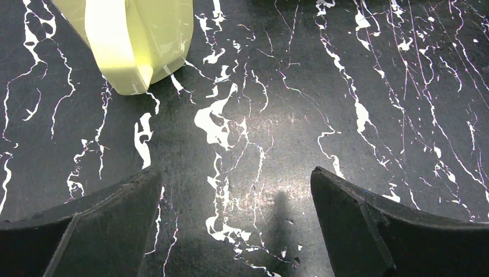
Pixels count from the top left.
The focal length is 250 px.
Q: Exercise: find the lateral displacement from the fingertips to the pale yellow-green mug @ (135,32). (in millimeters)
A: 55 mm to the left, approximately.
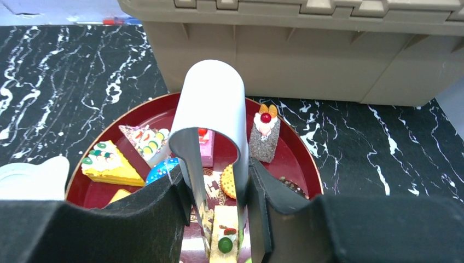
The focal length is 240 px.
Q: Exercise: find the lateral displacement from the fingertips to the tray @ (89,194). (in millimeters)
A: 171 mm to the left, approximately.
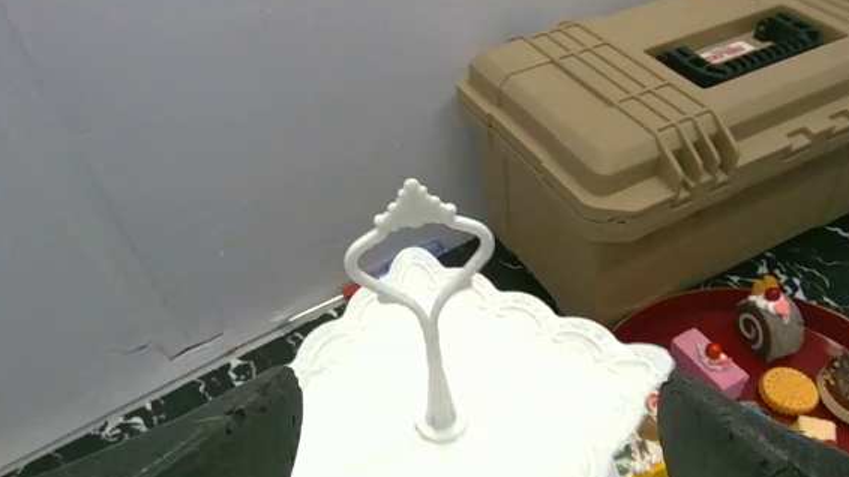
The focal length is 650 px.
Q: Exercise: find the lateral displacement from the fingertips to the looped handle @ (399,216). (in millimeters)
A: 24 mm to the left, approximately.
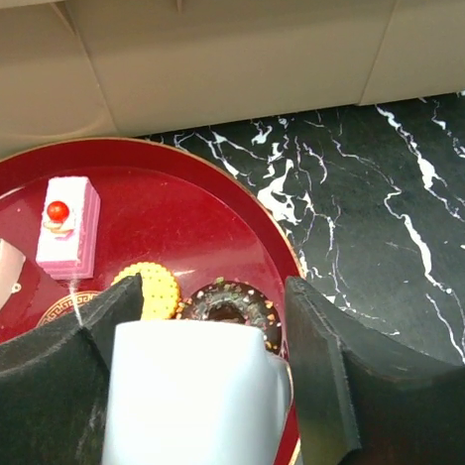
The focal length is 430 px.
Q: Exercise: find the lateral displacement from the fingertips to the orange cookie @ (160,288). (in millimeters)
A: 40 mm to the left, approximately.
